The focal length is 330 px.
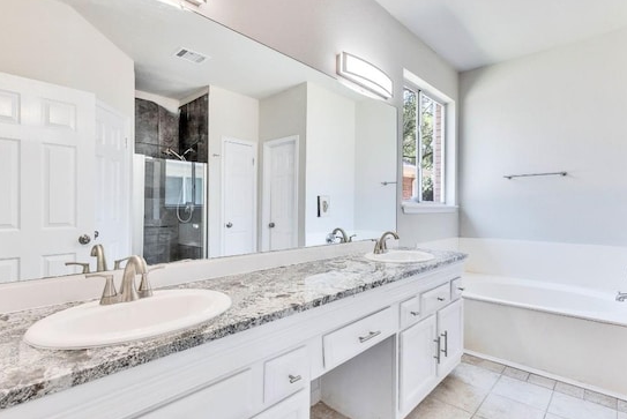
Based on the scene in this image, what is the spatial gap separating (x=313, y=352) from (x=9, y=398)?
744 millimetres

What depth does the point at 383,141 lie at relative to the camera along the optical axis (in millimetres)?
2377

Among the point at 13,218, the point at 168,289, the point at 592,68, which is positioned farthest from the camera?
the point at 592,68

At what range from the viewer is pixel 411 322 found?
1.56 metres

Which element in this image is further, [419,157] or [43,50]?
[419,157]

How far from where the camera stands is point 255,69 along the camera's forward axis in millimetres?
1585

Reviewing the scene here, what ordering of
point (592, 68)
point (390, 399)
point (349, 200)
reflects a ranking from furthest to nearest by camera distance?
point (592, 68) → point (349, 200) → point (390, 399)

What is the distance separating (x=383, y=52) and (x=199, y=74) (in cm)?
151

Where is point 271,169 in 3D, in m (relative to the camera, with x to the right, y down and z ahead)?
(-0.21, -0.20, 1.65)

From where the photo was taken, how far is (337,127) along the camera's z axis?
79.9 inches

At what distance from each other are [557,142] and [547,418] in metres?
2.21

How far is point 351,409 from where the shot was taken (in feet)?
5.61

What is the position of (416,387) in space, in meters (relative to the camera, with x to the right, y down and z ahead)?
(0.51, 0.88, 1.62)

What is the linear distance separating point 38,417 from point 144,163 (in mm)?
844

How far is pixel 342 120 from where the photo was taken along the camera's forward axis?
81.3 inches

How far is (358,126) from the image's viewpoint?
85.7 inches

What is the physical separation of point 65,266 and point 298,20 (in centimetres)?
155

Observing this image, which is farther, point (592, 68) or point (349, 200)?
point (592, 68)

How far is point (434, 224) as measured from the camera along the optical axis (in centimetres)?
300

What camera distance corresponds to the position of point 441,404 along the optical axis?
1817 millimetres

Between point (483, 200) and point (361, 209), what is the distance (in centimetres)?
174

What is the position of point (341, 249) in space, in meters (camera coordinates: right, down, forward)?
(0.17, 0.25, 2.00)
